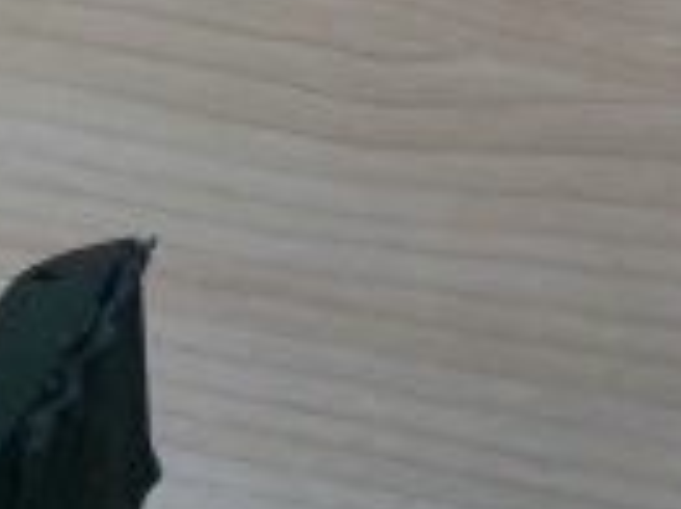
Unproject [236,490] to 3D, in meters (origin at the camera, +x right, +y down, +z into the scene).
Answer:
(-0.013, 0.030, 0.143)

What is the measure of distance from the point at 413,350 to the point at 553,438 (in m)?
0.022

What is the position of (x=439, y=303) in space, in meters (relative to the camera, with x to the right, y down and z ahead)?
(0.014, 0.007, 0.159)

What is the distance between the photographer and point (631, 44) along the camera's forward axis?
187 millimetres

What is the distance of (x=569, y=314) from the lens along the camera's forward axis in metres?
0.158

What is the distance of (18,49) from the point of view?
18.7 centimetres

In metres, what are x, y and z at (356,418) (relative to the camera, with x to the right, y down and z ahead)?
(0.002, 0.022, 0.149)

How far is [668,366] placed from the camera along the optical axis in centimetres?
15.3

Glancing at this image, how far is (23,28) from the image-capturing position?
190 millimetres

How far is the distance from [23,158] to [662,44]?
10.5 centimetres

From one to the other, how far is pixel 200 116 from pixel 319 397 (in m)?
0.053

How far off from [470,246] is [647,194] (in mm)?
29

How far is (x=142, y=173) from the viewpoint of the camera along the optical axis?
172mm

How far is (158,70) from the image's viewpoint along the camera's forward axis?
18.4 cm

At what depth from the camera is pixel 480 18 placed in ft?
0.626

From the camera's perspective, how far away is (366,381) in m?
0.152
